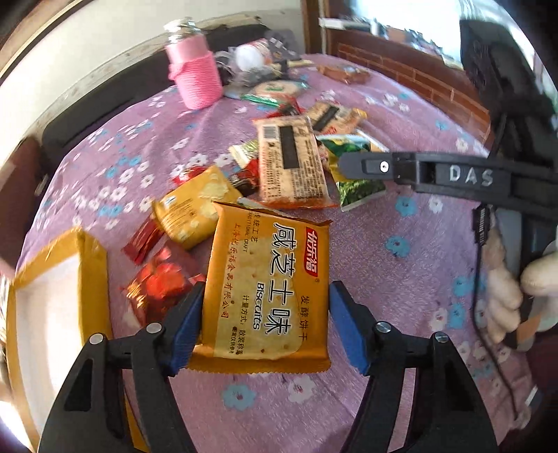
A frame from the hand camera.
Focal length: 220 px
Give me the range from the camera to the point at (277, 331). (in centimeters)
9.2

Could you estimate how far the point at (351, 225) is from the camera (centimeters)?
17.7

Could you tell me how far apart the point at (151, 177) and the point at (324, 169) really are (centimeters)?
21.0

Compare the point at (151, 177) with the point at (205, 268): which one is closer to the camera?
point at (205, 268)

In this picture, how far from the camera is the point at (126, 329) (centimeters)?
14.4

